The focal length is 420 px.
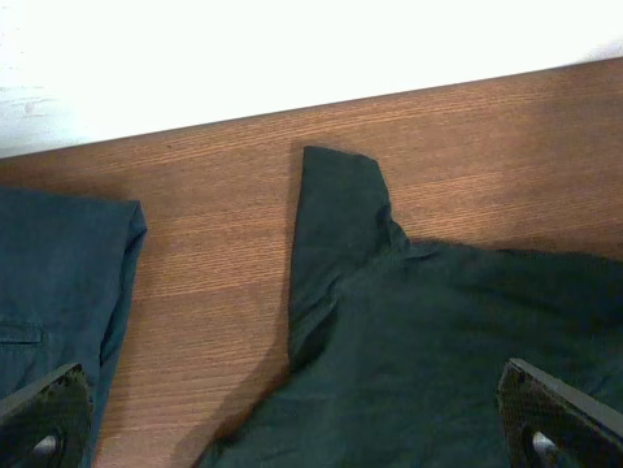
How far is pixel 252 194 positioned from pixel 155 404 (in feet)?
0.616

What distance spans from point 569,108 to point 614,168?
0.064 metres

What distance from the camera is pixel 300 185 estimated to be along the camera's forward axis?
1.193 ft

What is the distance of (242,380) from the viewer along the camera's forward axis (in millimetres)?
332

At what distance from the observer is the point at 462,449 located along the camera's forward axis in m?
0.320

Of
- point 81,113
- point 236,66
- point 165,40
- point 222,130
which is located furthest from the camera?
point 222,130

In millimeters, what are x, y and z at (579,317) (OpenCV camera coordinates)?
(212, 66, 338)

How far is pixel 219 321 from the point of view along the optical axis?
34.1 cm

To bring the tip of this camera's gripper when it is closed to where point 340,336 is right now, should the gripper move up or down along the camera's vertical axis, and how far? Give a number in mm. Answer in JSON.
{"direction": "down", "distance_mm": 45}

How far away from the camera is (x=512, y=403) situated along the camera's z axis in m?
0.092

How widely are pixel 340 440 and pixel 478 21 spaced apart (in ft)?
1.053

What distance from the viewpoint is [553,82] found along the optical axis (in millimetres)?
383

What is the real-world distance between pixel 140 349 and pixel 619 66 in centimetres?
48.4

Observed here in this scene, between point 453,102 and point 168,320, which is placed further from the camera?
point 453,102

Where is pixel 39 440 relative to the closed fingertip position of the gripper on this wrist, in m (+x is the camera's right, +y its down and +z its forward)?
(-0.046, 0.004, -0.019)

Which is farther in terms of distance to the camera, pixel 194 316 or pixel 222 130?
pixel 222 130

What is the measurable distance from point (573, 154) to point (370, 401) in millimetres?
271

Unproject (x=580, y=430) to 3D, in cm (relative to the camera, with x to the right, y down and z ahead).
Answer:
(4.5, 3.3, 7.1)

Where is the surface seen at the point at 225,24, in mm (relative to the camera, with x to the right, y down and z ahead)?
(-54, -130, 258)

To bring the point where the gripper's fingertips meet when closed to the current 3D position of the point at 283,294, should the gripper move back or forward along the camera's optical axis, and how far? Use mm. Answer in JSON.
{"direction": "forward", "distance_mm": 251}

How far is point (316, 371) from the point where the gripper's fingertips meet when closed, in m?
0.229

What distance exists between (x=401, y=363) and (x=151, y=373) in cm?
20.0

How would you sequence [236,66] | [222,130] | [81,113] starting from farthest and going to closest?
[222,130]
[81,113]
[236,66]

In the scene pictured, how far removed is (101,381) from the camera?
12.57 inches

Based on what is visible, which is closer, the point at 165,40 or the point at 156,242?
the point at 165,40

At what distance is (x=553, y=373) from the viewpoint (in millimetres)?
332

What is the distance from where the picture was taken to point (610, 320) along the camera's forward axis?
0.337 meters
